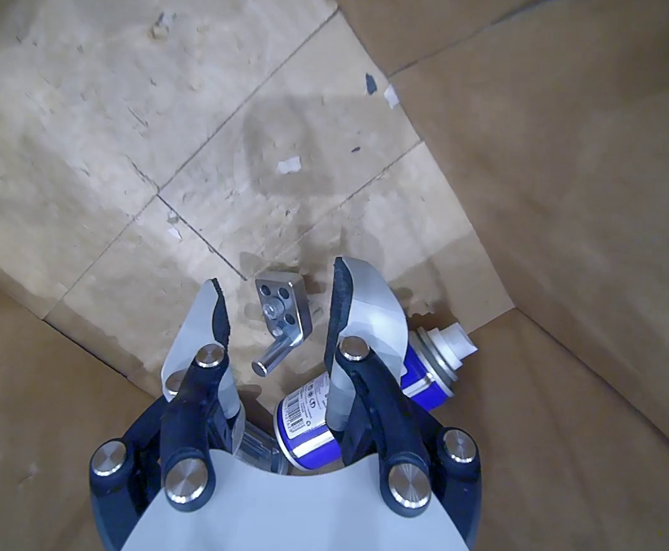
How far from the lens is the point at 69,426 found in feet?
0.451

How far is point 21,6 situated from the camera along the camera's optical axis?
100 millimetres

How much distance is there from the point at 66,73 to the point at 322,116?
0.109 m

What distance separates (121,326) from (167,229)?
7.0cm

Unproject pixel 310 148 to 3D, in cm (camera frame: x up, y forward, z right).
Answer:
(5.8, 14.0, -1.2)

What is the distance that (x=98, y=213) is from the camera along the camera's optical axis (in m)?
0.141

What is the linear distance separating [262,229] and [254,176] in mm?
27

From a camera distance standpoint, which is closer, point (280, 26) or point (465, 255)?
point (280, 26)

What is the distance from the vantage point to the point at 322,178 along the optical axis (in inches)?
5.82

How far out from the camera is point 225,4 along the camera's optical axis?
11.3cm

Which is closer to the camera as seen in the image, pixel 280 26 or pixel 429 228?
pixel 280 26

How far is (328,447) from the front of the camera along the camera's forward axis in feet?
0.510

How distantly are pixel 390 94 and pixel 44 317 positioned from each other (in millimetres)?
221

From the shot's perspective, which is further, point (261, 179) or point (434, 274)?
point (434, 274)

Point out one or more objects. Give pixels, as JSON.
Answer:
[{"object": "small metal bracket", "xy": [284, 312]}, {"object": "blue-and-white spray can", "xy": [439, 355]}, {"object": "box", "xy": [586, 203]}]

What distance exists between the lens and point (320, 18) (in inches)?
4.70

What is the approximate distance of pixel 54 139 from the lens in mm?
124

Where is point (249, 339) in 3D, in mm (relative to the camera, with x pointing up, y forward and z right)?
(-40, 186, -54)
